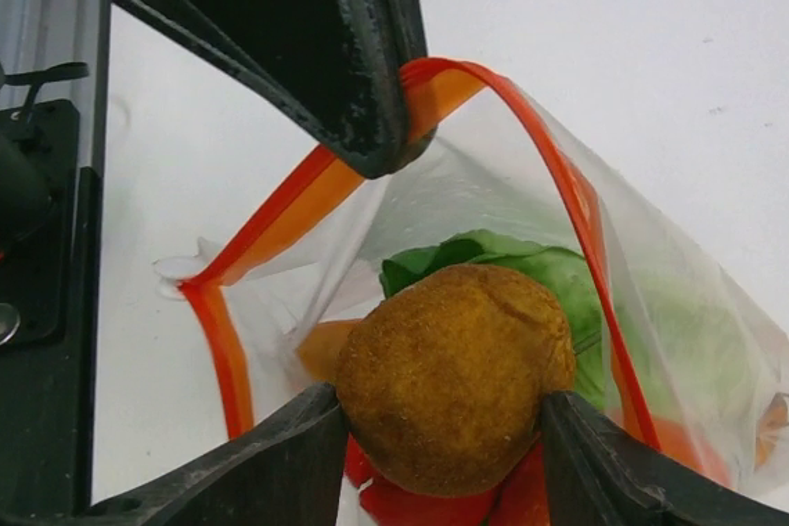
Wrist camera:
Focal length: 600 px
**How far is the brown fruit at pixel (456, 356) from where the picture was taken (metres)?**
roughly 0.13 m

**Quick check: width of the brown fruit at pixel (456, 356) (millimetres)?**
roughly 56 mm

